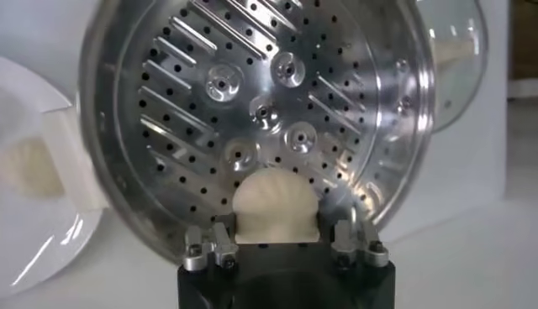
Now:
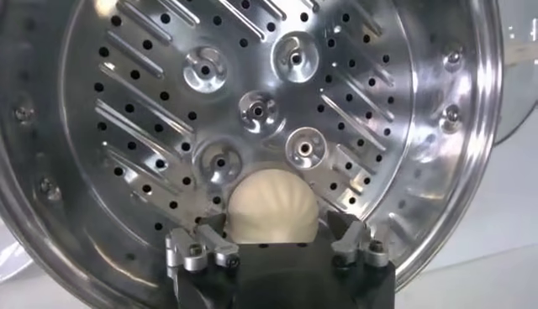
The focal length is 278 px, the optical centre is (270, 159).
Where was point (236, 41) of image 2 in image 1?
[244, 60]
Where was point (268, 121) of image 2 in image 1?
[271, 119]
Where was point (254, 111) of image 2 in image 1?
[260, 112]
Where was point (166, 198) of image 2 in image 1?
[198, 186]
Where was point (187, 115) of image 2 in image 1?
[210, 119]
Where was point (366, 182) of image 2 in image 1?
[348, 160]
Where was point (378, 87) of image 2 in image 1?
[352, 87]
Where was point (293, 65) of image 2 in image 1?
[288, 75]
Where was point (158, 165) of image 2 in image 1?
[190, 160]
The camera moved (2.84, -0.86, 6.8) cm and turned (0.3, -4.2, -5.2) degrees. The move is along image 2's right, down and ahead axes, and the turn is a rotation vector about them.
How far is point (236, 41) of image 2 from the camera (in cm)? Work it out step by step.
Match in image 1: (244, 60)
Lens distortion: small
Corrected for the turn = (244, 60) rotated by (-0.3, 4.2, 5.2) degrees = (273, 61)
Disparity in x = 273 − 236 = 37 px
Pixels from centre = 273 − 270 = 3 px
Depth = (focal length × move right − pixels from centre × move ahead) ÷ disparity = (278 × 2.84 − 3 × 6.8) ÷ 37 = (789.52 − 20.4) ÷ 37 = 769.12 ÷ 37 = 20.8 cm
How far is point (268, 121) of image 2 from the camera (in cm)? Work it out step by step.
Match in image 1: (271, 119)
Lens distortion: small
Corrected for the turn = (271, 119) rotated by (-0.3, 4.2, 5.2) degrees = (295, 122)
Disparity in x = 295 − 268 = 27 px
Pixels from centre = 295 − 270 = 25 px
Depth = (focal length × move right − pixels from centre × move ahead) ÷ disparity = (278 × 2.84 − 25 × 6.8) ÷ 27 = (789.52 − 170) ÷ 27 = 619.52 ÷ 27 = 22.9 cm
